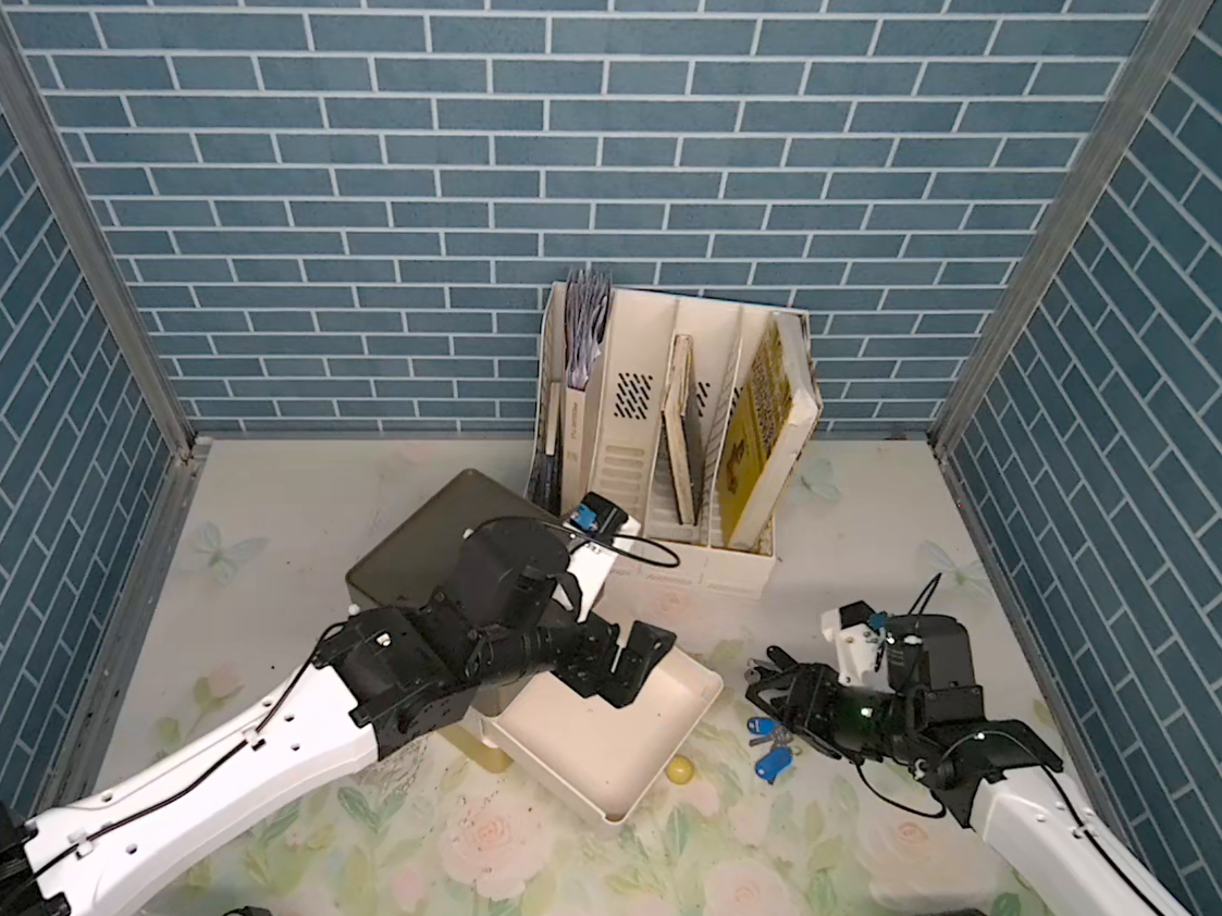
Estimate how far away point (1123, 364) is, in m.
0.909
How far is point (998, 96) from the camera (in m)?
0.884
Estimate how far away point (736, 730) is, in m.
0.938
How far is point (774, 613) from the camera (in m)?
1.032
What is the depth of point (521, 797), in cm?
88.3
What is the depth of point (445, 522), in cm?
86.8
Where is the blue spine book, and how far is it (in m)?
(583, 345), 0.901 m
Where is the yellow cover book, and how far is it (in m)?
(781, 409), 0.916 m
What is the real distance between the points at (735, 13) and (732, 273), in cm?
31.0
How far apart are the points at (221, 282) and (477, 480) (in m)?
0.467
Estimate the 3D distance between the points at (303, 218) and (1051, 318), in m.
0.960
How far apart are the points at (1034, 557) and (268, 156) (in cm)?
109.1
